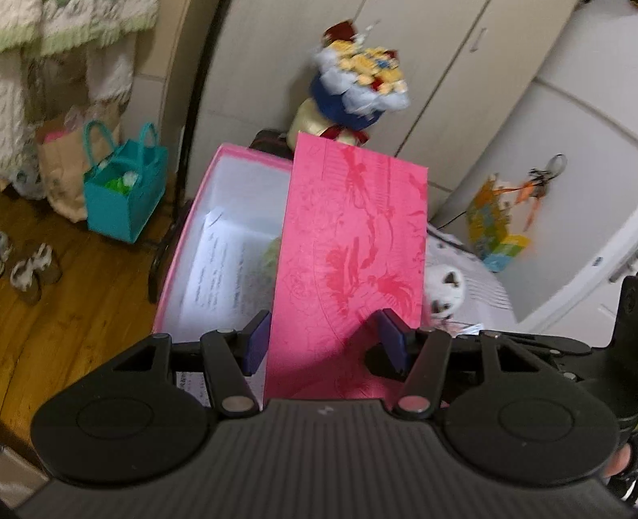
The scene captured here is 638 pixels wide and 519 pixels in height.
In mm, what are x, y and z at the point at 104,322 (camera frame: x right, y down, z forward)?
(-699, 212, 786)

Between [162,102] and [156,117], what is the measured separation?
65mm

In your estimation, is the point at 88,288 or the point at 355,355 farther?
the point at 88,288

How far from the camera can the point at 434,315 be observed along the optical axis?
0.385 m

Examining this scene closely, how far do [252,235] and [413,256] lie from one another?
0.235 metres

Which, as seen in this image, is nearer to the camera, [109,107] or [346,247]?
[346,247]

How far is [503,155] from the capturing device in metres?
0.957

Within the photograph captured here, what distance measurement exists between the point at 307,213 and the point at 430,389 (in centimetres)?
11.1

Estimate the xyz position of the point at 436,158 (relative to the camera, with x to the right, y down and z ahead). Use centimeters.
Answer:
(45.4, -38.7, 105.3)

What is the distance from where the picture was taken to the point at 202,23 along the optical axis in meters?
0.774

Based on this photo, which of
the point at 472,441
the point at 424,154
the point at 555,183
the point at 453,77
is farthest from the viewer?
the point at 424,154

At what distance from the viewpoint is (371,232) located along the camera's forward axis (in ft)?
0.539

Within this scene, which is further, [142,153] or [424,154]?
[424,154]

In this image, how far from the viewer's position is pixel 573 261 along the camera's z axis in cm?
61.4

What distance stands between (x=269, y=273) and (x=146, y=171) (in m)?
0.688

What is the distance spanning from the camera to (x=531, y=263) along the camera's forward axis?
759 mm

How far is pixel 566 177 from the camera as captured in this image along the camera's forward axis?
669 mm

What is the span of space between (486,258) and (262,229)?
0.760m

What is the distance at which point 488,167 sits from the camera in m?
1.031

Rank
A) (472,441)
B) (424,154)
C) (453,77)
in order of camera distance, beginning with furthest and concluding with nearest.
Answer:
1. (424,154)
2. (453,77)
3. (472,441)

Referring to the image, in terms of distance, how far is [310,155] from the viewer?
0.521 ft

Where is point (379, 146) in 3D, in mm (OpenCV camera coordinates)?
(213, -401, 1002)

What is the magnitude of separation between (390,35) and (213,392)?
0.971 m
